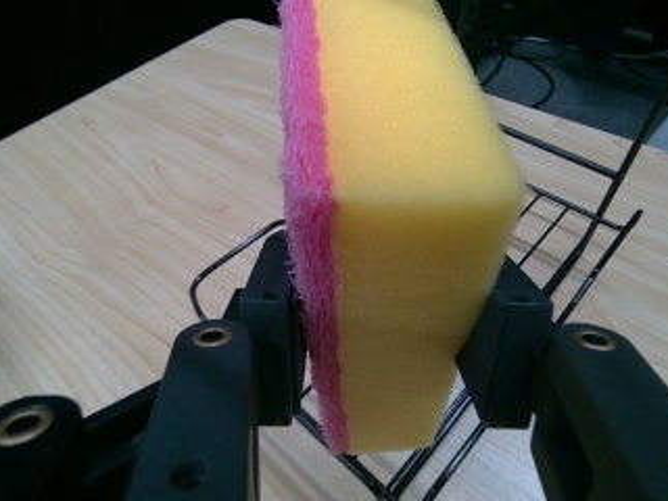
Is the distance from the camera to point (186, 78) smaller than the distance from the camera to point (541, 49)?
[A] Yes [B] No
A
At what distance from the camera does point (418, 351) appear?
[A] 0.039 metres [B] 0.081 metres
B
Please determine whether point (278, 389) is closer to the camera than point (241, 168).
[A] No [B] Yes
B
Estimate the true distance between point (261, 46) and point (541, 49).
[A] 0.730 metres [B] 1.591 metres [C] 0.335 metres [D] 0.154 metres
B
